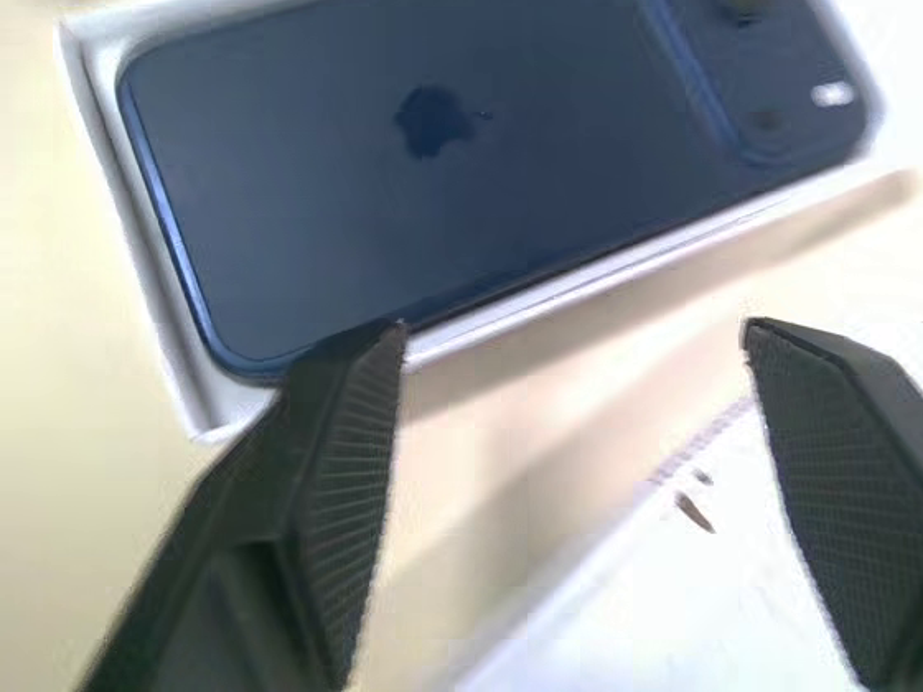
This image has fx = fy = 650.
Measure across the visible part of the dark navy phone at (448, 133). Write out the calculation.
Physical size ≈ 16.0 cm
Opposite edges: (164, 226), (813, 14)
Size in the image = √((813 − 164)² + (226 − 14)²) = 683 px
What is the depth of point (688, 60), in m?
0.155
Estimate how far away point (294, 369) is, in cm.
7.8
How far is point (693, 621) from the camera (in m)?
0.127
